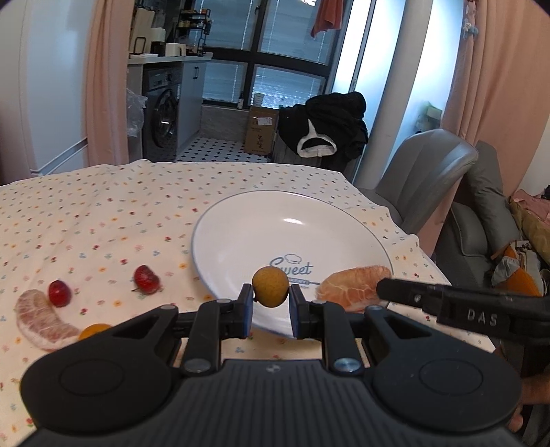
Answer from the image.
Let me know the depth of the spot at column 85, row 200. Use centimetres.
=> around 30.1 centimetres
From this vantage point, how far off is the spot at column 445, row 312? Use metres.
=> around 0.126 metres
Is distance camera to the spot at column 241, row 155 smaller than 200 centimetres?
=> nope
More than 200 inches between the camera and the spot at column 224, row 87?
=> nope
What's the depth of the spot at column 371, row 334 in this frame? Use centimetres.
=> around 8.2 centimetres
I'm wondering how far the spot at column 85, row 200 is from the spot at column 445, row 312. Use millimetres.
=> around 431 millimetres
